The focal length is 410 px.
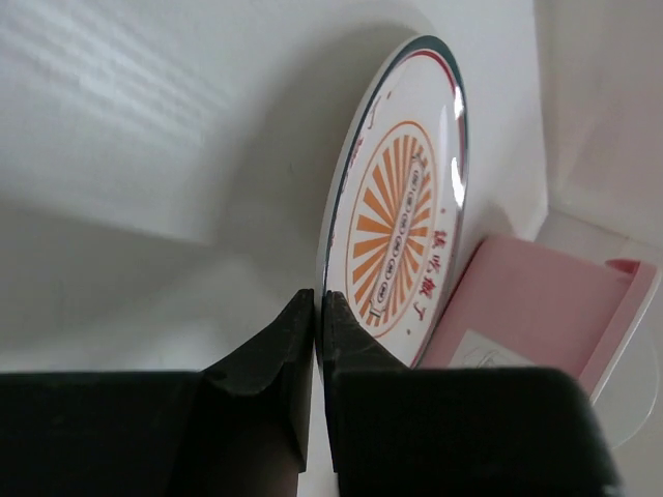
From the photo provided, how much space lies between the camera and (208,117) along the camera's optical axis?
0.109m

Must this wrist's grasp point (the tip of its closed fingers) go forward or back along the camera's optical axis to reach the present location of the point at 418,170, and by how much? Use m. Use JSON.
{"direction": "forward", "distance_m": 0.051}

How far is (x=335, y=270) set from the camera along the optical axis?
15.5 cm

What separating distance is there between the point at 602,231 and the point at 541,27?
0.606 m

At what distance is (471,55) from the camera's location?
21.6 cm

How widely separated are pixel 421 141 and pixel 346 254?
0.235ft

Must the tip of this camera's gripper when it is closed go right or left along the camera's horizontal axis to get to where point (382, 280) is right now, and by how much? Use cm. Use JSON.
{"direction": "right", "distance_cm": 3.0}

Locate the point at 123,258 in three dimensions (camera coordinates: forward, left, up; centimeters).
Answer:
(10.7, 5.6, -0.1)

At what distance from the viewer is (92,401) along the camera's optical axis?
0.106ft

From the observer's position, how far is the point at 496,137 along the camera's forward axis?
31.6 cm

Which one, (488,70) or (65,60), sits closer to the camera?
(65,60)

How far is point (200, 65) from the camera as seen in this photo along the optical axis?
4.00 inches

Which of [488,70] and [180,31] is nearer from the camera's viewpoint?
[180,31]

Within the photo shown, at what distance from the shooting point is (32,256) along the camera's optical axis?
0.089 meters

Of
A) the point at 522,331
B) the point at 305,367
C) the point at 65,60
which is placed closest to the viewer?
the point at 65,60

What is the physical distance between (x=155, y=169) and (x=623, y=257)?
2.831 ft

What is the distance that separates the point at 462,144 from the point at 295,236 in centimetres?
12.5

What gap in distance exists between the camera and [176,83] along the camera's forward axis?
0.098m

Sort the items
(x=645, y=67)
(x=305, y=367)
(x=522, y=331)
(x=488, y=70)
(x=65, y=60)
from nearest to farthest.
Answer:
(x=65, y=60) → (x=305, y=367) → (x=488, y=70) → (x=645, y=67) → (x=522, y=331)

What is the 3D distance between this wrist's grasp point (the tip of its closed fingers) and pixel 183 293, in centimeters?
4.7

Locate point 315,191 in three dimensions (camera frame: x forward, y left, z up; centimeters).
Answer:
(16.2, 0.8, 2.5)

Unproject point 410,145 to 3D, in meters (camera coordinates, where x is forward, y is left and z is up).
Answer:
(0.185, -0.035, 0.050)

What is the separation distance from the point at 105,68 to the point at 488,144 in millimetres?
283

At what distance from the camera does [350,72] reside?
0.148m

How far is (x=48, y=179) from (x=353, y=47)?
0.107 metres

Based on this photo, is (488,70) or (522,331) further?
(522,331)

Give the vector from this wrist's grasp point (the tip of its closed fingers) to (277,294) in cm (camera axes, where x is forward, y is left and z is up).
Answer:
(2.3, 1.9, -0.1)
